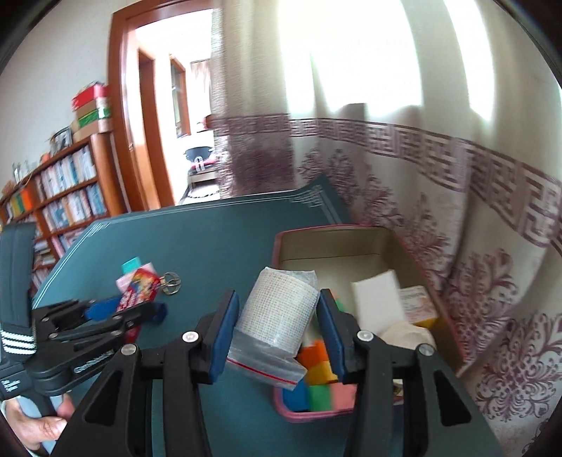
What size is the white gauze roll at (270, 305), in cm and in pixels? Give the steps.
Real size ≈ 3.4 cm
Endpoints: (249, 295), (308, 323)
Size in pixels = √((308 - 249)² + (323 - 295)²) = 65 px
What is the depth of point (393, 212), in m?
0.300
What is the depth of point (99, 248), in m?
0.419
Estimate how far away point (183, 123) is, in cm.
356.7
